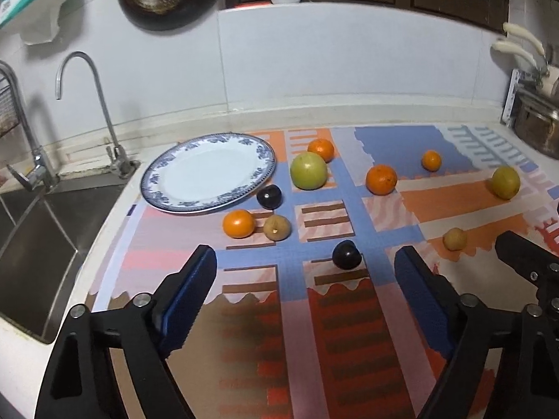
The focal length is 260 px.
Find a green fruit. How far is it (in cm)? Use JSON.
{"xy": [309, 173], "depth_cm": 31.9}
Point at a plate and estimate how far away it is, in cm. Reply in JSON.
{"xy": [205, 173], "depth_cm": 36.9}
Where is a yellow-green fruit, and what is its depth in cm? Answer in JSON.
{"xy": [505, 183], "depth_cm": 28.5}
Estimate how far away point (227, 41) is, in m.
0.40
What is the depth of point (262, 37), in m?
0.41
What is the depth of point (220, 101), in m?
0.47
